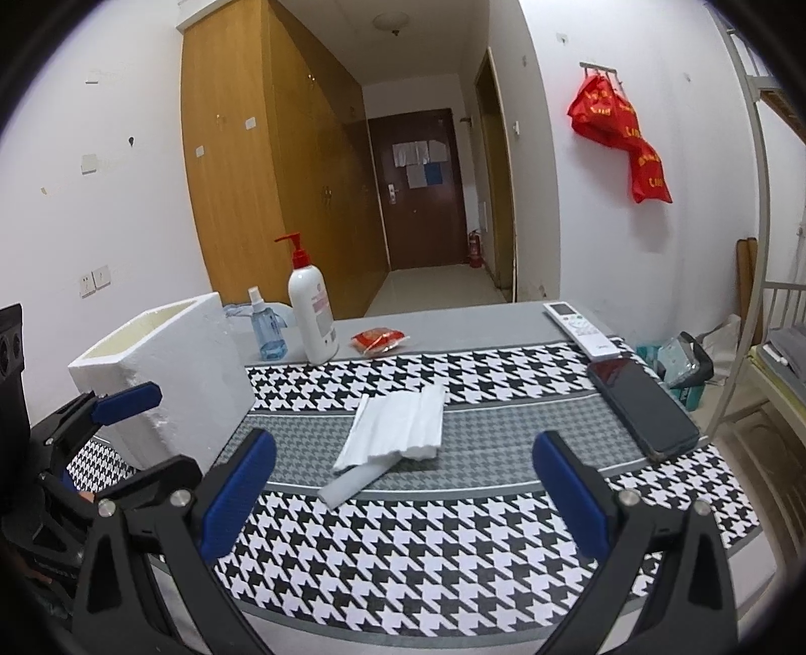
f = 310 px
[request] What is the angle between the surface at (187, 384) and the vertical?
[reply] Approximately 1 degree
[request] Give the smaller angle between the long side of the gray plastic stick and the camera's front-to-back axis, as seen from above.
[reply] Approximately 53 degrees
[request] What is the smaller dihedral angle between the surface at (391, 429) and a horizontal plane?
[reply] Approximately 8 degrees
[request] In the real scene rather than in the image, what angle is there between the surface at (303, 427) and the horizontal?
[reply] Approximately 0 degrees
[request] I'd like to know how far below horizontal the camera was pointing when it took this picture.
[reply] Approximately 24 degrees
